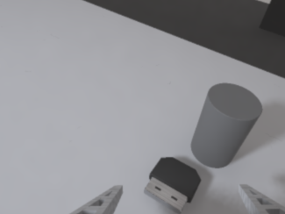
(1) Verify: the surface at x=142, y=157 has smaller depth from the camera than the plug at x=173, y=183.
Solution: no
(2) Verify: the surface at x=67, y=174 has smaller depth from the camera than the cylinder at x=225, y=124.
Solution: no
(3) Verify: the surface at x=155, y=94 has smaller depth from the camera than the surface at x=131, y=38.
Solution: yes
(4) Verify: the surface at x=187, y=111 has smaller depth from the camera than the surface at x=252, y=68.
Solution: yes
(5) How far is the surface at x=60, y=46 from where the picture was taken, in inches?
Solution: ~11.5 inches
